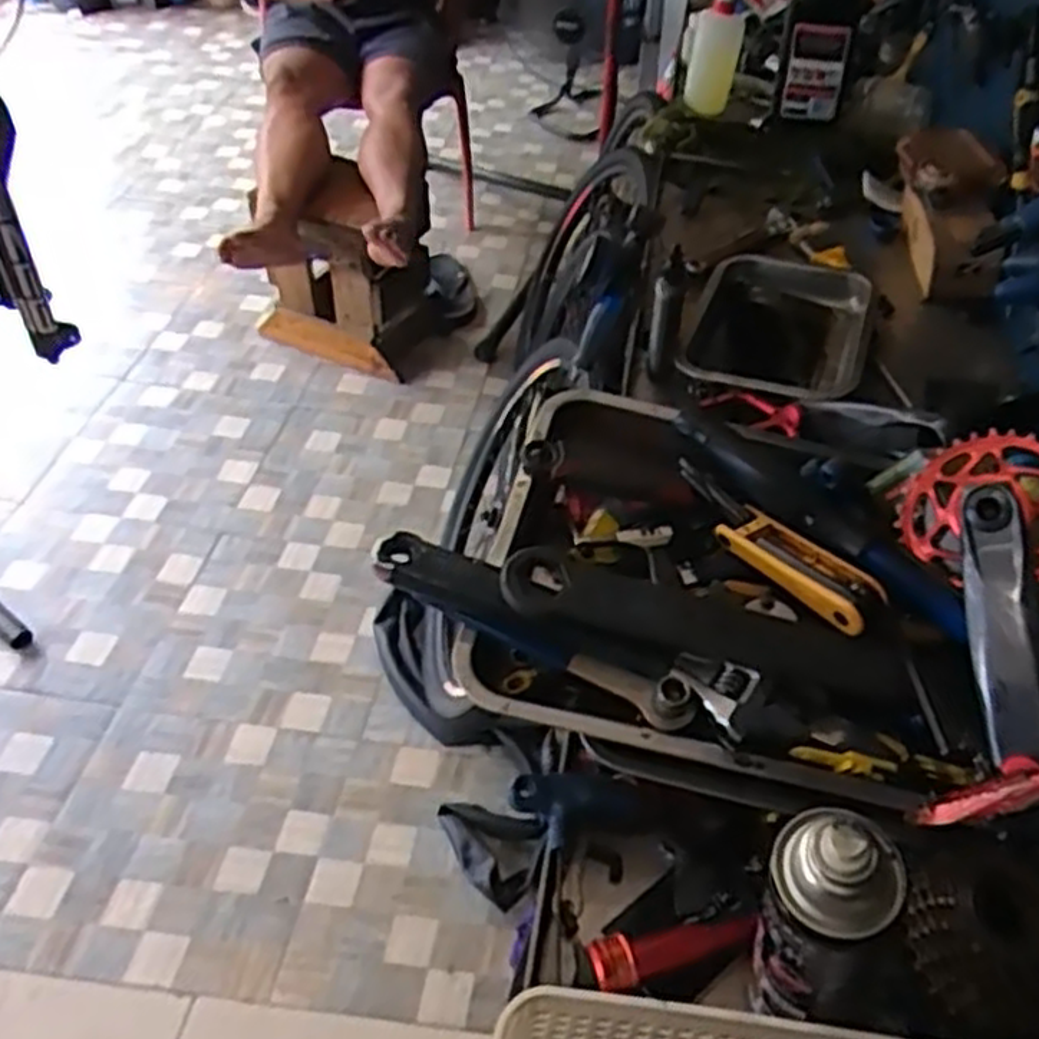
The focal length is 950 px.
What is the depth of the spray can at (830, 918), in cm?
47.2
